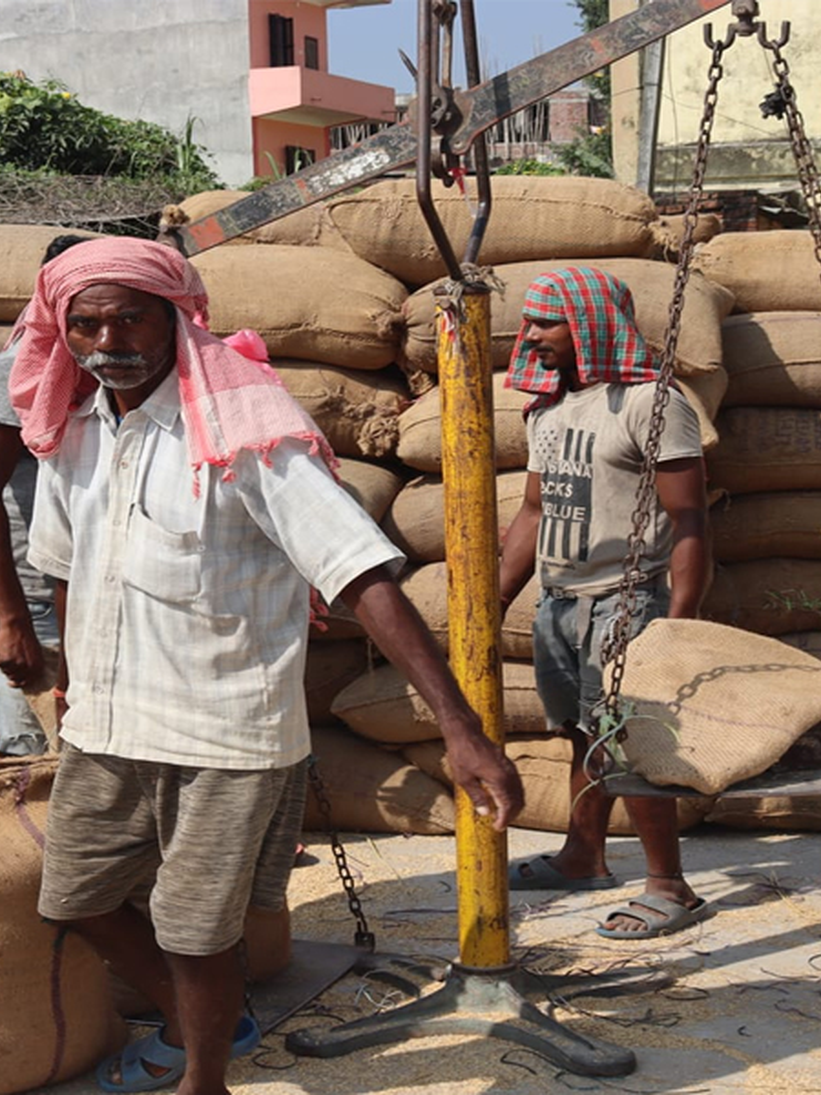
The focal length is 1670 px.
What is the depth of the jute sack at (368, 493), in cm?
513.3
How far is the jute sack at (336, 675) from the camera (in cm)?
516.8
